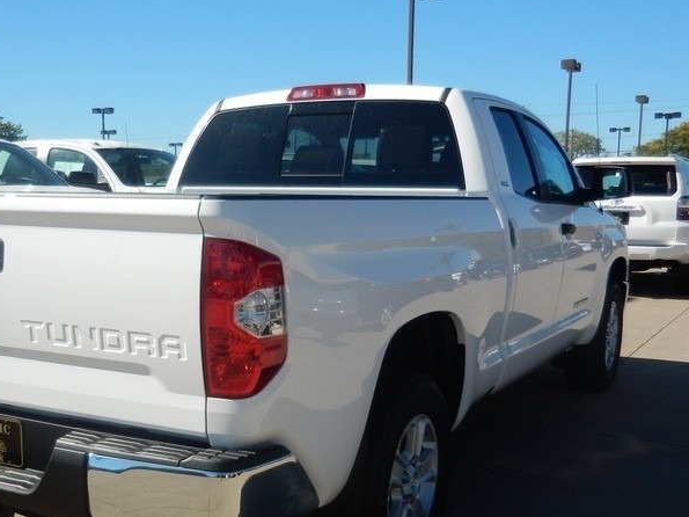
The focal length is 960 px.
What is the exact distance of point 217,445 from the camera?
2.66 metres

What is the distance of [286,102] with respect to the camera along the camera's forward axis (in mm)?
5066

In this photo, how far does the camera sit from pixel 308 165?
4.96 meters

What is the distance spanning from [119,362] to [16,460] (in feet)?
1.71

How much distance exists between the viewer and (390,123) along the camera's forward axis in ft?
15.8

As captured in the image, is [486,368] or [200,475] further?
[486,368]

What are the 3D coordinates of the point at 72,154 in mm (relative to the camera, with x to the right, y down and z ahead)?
(-3896, -1489, 13575)

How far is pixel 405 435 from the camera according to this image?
3593 millimetres

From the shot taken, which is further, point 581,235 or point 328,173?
point 581,235

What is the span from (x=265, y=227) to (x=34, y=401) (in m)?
0.93

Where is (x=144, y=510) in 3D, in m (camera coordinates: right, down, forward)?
(-0.56, 0.70, 2.59)

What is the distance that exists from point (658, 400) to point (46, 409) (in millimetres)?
5104

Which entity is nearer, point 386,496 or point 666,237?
point 386,496

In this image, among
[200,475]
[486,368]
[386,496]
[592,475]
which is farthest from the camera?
[592,475]

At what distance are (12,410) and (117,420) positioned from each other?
432mm

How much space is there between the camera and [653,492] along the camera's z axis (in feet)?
15.9

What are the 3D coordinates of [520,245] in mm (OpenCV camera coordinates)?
(831, -60, 4660)

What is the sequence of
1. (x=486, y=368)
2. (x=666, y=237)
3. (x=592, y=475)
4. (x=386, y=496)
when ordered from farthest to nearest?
1. (x=666, y=237)
2. (x=592, y=475)
3. (x=486, y=368)
4. (x=386, y=496)

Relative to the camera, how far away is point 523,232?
473cm

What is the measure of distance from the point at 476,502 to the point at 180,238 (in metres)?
2.57

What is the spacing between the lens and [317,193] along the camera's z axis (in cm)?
448

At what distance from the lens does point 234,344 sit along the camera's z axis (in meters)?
2.62

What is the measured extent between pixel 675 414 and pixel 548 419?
0.90 metres
